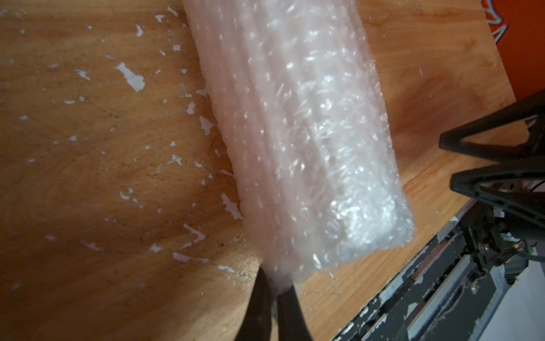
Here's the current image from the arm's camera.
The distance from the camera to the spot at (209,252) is 13 cm.
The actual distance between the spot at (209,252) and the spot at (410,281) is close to 21 cm.
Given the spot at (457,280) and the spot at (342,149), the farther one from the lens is the spot at (457,280).
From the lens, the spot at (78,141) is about 11 cm away.
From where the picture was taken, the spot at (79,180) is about 11 cm away.
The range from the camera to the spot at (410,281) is 20 cm.
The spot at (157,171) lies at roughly 12 cm from the camera.
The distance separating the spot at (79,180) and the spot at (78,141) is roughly 2 cm.
